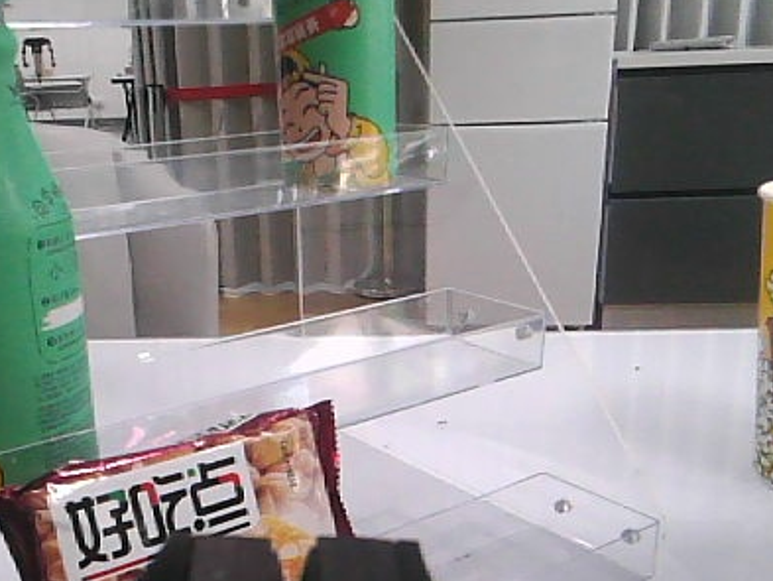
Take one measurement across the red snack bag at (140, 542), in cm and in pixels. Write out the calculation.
True span ≈ 13.2 cm
Edge pixels: (21, 576), (337, 487)
Span in pixels = sqrt((337 - 21)^2 + (576 - 487)^2) = 328 px
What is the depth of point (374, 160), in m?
0.521
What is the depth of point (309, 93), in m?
0.510
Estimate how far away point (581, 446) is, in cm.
66.9
